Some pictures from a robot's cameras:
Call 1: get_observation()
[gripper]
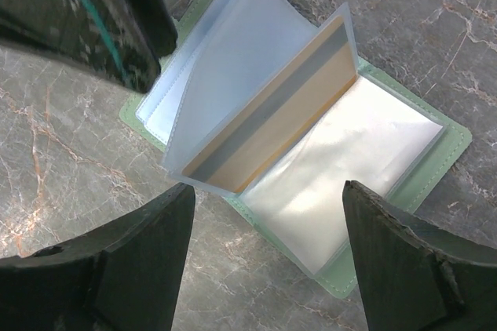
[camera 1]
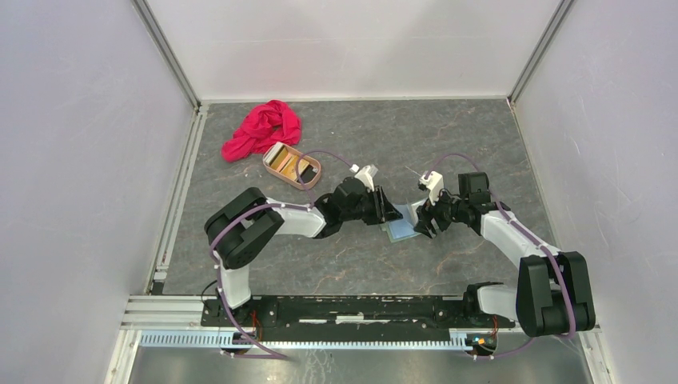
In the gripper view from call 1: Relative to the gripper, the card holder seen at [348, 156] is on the right.
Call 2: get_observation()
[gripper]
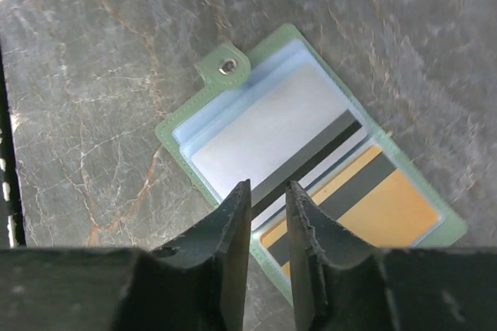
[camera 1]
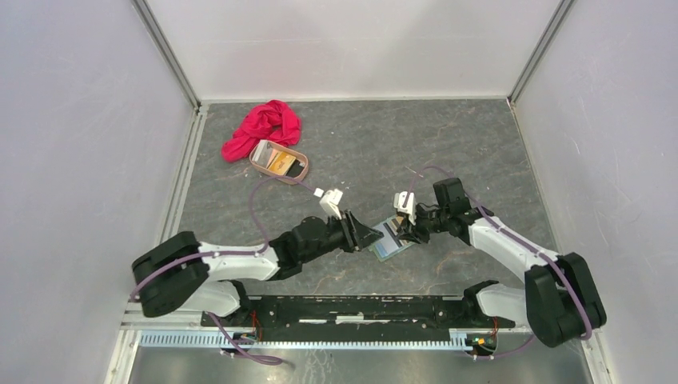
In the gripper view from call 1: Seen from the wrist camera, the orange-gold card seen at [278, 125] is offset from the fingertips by 0.5cm to the right.
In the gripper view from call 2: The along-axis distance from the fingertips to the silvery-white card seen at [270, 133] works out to 4.6cm.
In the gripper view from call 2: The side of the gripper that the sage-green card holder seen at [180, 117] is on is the left.
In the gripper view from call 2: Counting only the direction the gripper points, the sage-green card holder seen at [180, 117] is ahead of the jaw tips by 5.9cm.
